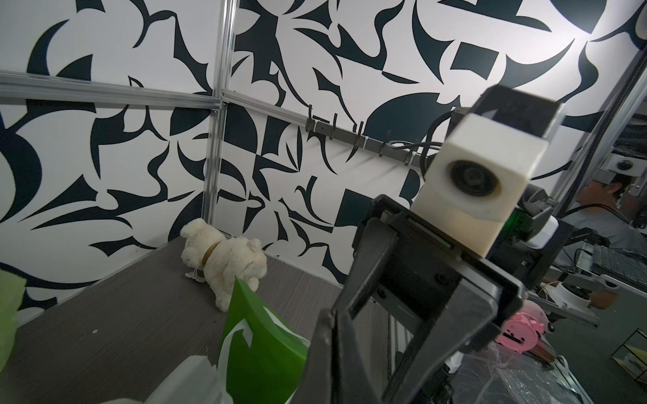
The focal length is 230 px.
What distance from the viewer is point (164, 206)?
27.59 inches

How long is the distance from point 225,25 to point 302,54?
0.801 ft

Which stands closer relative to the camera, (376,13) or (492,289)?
(492,289)

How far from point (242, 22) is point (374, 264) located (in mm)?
815

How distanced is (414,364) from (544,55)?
741mm

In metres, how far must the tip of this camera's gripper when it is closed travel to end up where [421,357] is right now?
0.05

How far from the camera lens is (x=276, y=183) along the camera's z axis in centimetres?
79.8

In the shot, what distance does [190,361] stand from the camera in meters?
0.23

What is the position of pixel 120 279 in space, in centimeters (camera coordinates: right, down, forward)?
(-51.9, 19.8, 55.9)

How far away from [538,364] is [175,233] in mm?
1231

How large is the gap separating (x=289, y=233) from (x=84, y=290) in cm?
52.9

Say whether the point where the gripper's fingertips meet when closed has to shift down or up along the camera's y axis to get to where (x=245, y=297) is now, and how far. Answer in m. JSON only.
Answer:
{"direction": "down", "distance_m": 0.086}

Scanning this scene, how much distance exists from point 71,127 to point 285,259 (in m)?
0.66

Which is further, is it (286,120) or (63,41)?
(286,120)

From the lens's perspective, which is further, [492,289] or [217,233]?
[217,233]

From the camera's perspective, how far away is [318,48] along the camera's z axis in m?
0.65

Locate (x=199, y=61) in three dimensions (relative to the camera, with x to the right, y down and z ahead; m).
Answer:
(-0.373, -0.359, 0.648)

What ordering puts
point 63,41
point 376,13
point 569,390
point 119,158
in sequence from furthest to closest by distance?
point 569,390 → point 376,13 → point 119,158 → point 63,41

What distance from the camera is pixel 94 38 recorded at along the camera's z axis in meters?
0.42

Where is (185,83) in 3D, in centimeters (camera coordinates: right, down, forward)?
(-40.3, -29.0, 63.3)

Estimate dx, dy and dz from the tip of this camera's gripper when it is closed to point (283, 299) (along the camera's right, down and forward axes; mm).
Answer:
(-134, 232, 556)

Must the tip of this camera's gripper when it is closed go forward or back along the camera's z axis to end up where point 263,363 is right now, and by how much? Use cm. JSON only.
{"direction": "forward", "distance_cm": 20.9}

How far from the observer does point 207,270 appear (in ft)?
1.94

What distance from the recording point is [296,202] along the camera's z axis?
2.623 feet

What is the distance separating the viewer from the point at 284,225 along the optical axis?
0.84 metres

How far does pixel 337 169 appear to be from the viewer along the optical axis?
0.73 metres

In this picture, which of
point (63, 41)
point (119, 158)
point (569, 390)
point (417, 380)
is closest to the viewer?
point (417, 380)
